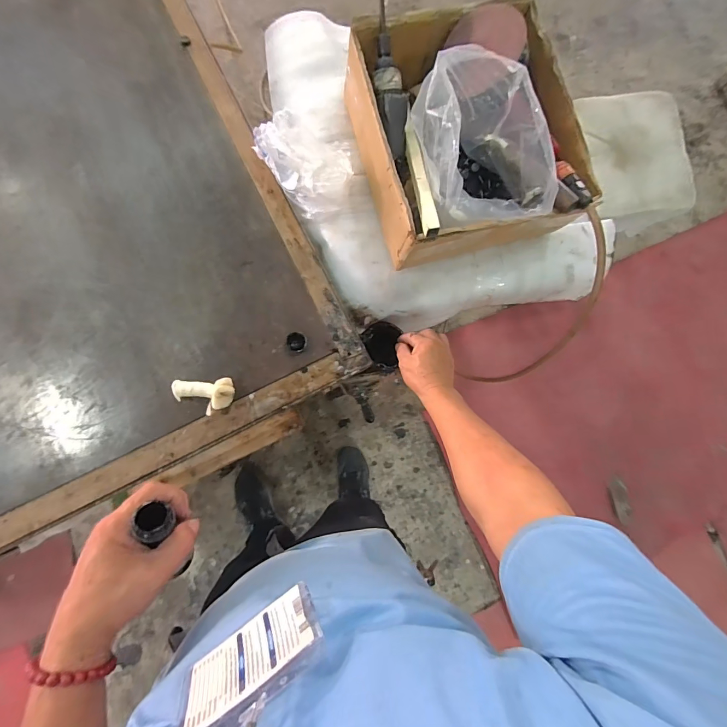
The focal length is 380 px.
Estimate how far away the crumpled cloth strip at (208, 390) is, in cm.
54.3
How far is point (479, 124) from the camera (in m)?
0.446
